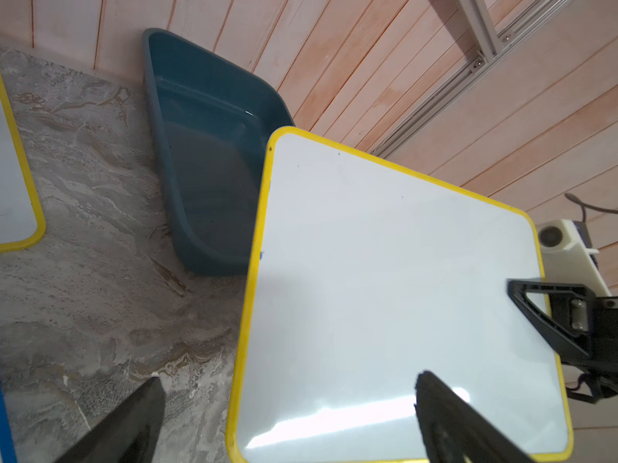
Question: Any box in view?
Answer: yes

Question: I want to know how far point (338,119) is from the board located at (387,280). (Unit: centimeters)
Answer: 55.7

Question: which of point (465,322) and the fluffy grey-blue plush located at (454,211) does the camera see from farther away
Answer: no fluffy grey-blue plush visible

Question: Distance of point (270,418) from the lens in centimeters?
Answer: 12.5

